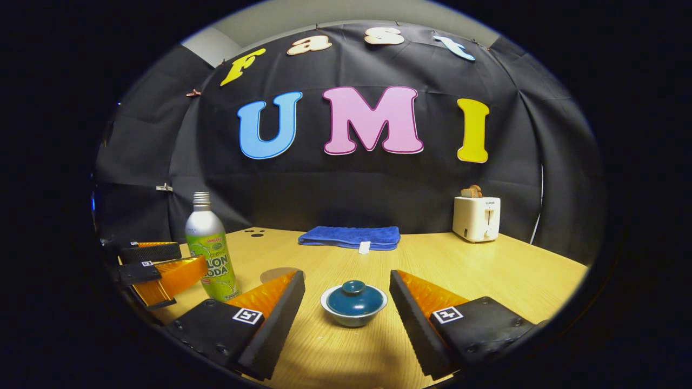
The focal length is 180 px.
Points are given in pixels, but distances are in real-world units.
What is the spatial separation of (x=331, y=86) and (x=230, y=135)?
54.2cm

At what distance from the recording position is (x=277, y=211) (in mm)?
758

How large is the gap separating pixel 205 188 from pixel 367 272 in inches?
37.71

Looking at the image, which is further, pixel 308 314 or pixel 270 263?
pixel 270 263

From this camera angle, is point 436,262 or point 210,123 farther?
point 210,123

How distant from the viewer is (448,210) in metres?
0.650

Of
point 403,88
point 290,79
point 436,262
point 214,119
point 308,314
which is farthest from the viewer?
point 214,119

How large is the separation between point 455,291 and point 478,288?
5.0 cm

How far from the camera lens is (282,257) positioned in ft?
1.479

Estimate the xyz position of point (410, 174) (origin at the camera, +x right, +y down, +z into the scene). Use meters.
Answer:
(0.245, -0.106, 0.634)

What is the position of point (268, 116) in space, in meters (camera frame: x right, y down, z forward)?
(-0.336, -0.403, 0.612)

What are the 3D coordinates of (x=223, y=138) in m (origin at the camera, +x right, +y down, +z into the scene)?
(-0.620, -0.344, 0.655)

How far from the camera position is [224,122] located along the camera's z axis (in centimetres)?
62.9

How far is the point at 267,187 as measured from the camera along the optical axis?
722mm

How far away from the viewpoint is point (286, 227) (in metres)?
0.780

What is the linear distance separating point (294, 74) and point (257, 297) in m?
0.871

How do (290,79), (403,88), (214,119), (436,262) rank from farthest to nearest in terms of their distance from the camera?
(214,119)
(290,79)
(403,88)
(436,262)

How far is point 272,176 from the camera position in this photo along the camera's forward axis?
2.300 ft

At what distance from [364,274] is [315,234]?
0.339 metres

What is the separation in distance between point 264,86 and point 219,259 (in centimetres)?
82.7

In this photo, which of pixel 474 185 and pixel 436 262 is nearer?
pixel 436 262

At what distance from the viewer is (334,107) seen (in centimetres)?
58.5

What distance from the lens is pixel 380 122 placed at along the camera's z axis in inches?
22.95
